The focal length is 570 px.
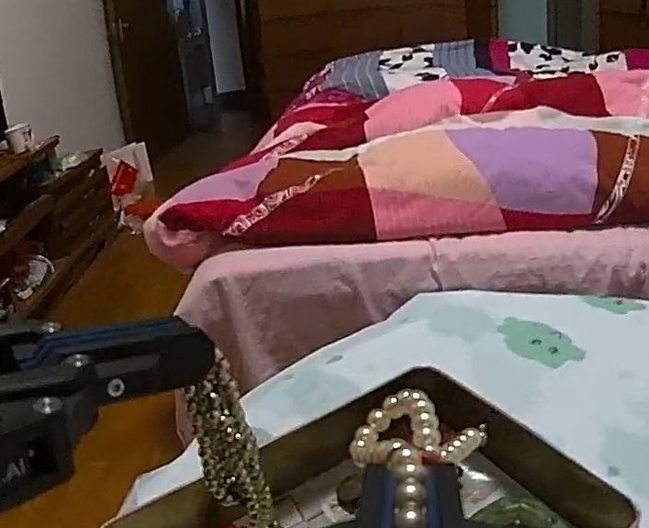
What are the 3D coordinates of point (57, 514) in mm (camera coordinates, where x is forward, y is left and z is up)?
(1055, 610, -522)

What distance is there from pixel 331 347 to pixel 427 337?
0.072 m

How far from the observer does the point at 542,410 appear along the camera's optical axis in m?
0.314

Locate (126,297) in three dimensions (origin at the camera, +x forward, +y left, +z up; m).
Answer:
(1.890, 0.698, -0.103)

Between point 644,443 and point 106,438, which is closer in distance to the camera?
point 644,443

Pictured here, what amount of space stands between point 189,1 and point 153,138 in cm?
139.9

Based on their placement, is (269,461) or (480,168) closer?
(269,461)

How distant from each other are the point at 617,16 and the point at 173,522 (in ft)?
11.542

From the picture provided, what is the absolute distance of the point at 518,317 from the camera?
1.313 feet

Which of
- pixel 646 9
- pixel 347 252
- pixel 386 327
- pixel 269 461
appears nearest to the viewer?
pixel 269 461

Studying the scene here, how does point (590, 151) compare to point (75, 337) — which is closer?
point (75, 337)

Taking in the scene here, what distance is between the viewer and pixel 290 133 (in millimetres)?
1354

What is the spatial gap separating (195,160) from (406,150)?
2794 mm

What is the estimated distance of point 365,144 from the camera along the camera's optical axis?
104.9cm

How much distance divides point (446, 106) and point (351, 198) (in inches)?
14.29

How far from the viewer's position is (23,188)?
1.878 metres

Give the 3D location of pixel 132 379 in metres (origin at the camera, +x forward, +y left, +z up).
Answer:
(0.153, 0.056, -0.031)

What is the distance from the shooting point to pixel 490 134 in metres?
0.947

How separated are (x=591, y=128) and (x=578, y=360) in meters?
0.791

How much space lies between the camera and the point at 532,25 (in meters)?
3.630

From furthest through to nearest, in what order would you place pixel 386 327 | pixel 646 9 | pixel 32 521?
pixel 646 9, pixel 32 521, pixel 386 327

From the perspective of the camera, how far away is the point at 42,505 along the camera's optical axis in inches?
42.45

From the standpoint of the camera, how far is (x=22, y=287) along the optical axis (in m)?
1.761
